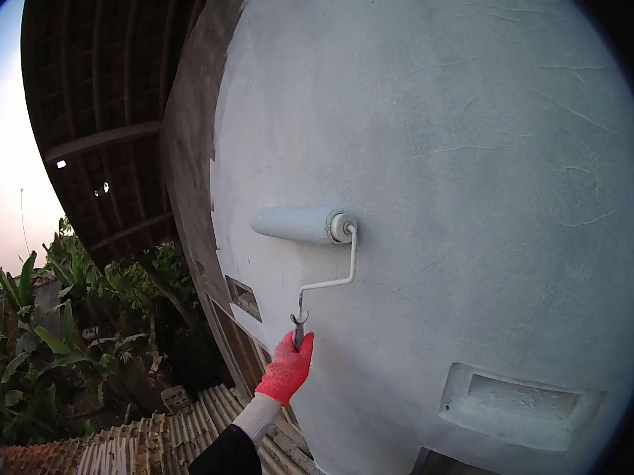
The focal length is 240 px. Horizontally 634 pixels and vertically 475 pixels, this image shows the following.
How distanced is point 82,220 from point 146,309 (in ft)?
8.760

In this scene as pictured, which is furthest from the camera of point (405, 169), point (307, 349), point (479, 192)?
point (307, 349)

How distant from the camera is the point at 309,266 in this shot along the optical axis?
0.446 m

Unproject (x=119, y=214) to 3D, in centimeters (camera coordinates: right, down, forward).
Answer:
(-207.8, -27.2, 195.1)

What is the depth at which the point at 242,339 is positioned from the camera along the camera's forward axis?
1.525m

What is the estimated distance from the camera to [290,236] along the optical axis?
1.222 feet

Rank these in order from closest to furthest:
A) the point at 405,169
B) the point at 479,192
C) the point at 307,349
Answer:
the point at 479,192
the point at 405,169
the point at 307,349

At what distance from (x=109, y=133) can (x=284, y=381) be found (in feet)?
7.160

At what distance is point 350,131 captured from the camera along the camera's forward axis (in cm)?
28.7

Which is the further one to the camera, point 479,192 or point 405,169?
point 405,169

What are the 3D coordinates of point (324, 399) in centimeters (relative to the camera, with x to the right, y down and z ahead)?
(3.4, 45.1, 57.3)

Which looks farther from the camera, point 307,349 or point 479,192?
point 307,349

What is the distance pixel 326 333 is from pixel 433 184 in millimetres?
352

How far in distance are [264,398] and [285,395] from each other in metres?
0.037

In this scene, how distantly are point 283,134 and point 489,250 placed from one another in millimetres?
358

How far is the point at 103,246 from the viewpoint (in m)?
2.084

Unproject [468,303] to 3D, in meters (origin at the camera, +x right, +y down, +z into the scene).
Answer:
(0.171, 0.071, 0.225)

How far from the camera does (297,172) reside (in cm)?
39.5

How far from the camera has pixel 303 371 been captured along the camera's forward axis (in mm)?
374

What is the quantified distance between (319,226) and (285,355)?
0.232m

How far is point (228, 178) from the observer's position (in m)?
0.630

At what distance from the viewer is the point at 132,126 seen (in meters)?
1.385
